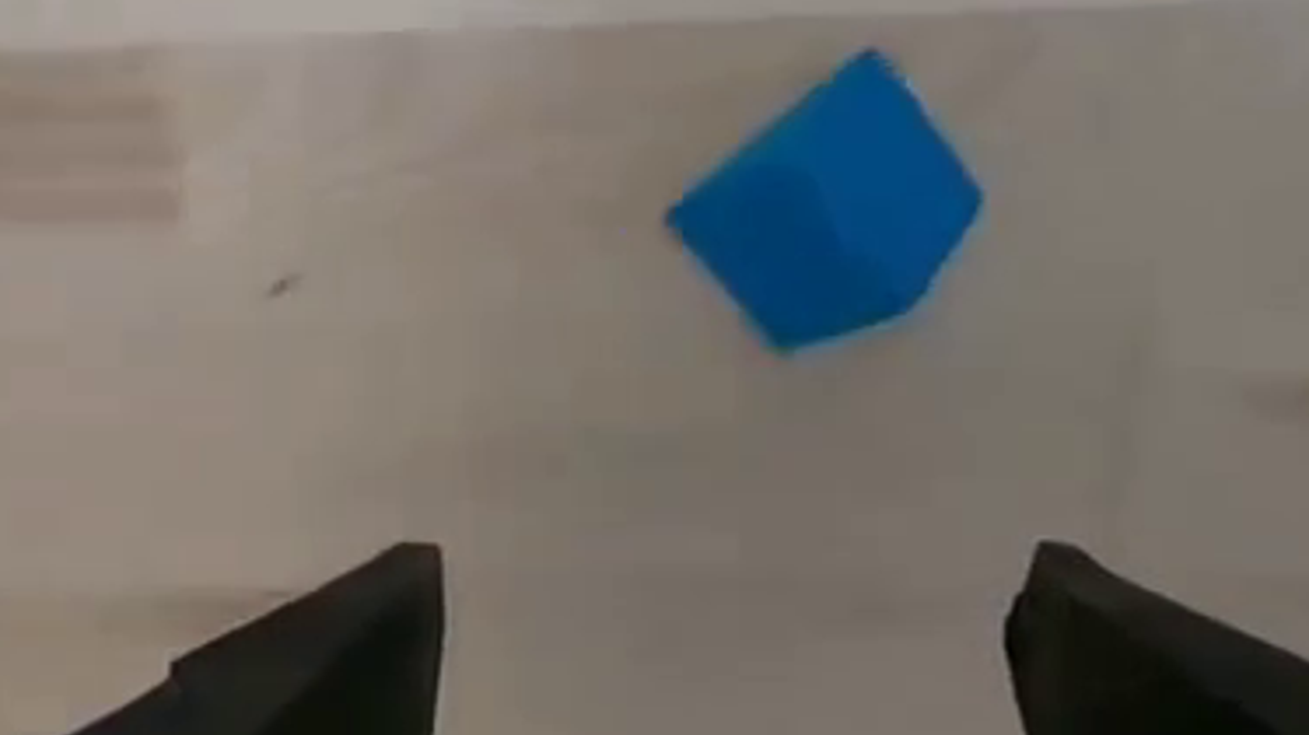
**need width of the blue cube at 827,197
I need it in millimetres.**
39 mm

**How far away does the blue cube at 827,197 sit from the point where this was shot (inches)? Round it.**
7 in

